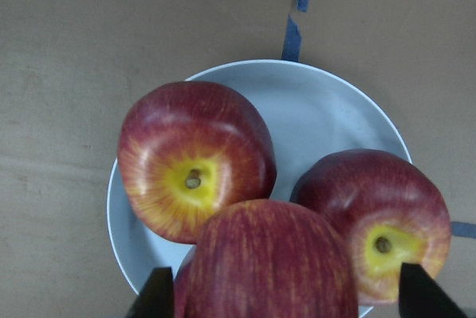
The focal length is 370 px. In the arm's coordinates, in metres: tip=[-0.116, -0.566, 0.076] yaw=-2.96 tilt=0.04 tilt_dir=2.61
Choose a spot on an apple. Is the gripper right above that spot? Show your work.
Apple: pixel (195, 153)
Spot straight below the gripper: (272, 214)
Error right in the image ≈ -0.036 m
Error up in the image ≈ 0.053 m
Image right, in the arm's axes = (cos(yaw), sin(yaw)) = (cos(-2.96), sin(-2.96)) = (-0.984, -0.181)
Image up, in the arm's axes = (-sin(yaw), cos(yaw)) = (0.181, -0.984)
Move = error right × image right + error up × image up = -0.036 × (-0.984, -0.181) + 0.053 × (0.181, -0.984) = (0.045, -0.046) m
New position = tip + move = (-0.116, -0.566) + (0.045, -0.046) = (-0.071, -0.612) m
Length of the move = √(0.045² + (-0.046)²) = 0.064 m
Lined up (within 0.02 m)? 0.064 ≥ 0.02, so no
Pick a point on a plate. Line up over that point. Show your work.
Plate: pixel (317, 115)
Spot straight below the gripper: (272, 214)
Error right in the image ≈ 0.027 m
Error up in the image ≈ 0.064 m
Image right, in the arm's axes = (cos(yaw), sin(yaw)) = (cos(-2.96), sin(-2.96)) = (-0.984, -0.181)
Image up, in the arm's axes = (-sin(yaw), cos(yaw)) = (0.181, -0.984)
Move = error right × image right + error up × image up = 0.027 × (-0.984, -0.181) + 0.064 × (0.181, -0.984) = (-0.015, -0.068) m
New position = tip + move = (-0.116, -0.566) + (-0.015, -0.068) = (-0.131, -0.634) m
Length of the move = √((-0.015)² + (-0.068)²) = 0.070 m
Lined up before moving (within 0.02 m)? 0.070 ≥ 0.02, so no
